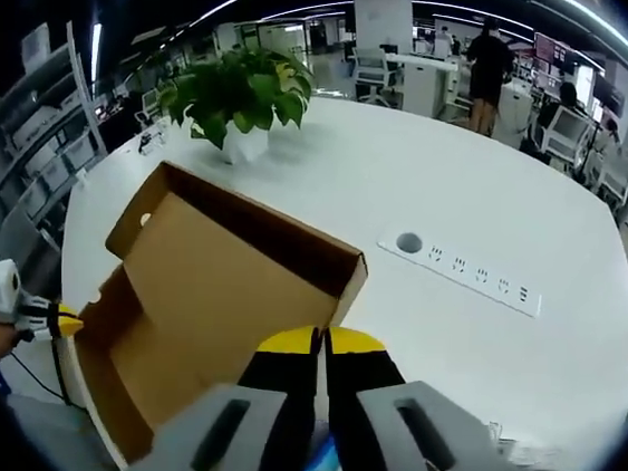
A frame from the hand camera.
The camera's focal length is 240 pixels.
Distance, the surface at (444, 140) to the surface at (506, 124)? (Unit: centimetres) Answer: ~224.2 cm
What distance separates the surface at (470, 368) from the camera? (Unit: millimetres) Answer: That's 201 mm.
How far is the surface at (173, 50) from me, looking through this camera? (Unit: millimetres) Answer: Somewhere near 3710 mm.
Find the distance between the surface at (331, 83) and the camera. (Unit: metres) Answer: About 3.771 m from the camera.
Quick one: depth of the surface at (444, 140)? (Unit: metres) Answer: Roughly 0.559 m from the viewpoint.
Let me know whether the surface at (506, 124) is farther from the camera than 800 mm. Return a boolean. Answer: True
